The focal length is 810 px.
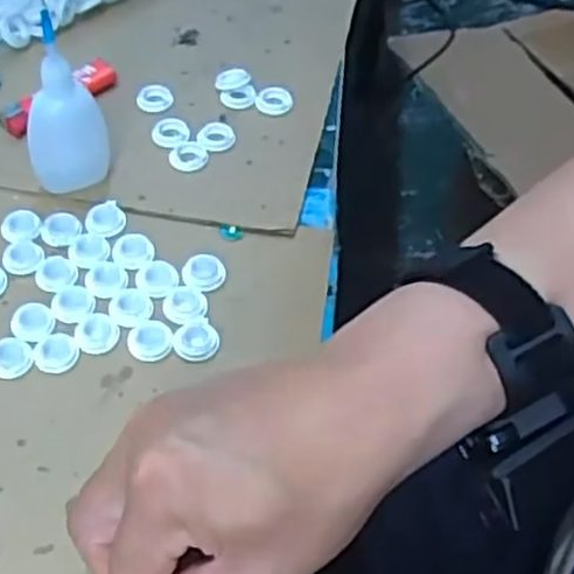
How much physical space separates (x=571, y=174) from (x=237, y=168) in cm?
19.1

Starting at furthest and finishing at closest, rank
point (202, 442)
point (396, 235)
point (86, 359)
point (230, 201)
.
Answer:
point (396, 235), point (230, 201), point (86, 359), point (202, 442)

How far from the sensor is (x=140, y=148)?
19.35 inches

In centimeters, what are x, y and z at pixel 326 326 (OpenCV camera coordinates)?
(1.9, 2.1, 43.1)

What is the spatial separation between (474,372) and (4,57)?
401 millimetres

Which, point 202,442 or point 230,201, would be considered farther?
point 230,201

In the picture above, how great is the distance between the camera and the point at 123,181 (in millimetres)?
469

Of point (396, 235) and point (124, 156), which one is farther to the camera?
point (396, 235)

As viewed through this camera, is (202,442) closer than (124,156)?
Yes

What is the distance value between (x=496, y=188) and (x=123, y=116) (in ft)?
1.737

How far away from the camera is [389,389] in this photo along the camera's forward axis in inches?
11.79

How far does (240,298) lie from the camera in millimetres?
435

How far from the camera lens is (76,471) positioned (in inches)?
14.35

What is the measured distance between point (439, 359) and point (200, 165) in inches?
9.15

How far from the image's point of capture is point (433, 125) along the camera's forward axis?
1595 millimetres

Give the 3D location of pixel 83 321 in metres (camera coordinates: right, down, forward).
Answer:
(-0.106, 0.018, 0.411)

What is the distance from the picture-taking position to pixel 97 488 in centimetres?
30.3

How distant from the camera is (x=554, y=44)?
1076 millimetres

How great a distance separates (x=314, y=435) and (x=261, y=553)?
1.76 inches

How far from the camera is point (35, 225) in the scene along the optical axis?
0.447m

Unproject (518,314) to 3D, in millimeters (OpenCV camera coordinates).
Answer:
(83, 10, 318)

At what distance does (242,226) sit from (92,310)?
9.9 centimetres

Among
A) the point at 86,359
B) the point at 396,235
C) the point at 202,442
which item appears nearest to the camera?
the point at 202,442
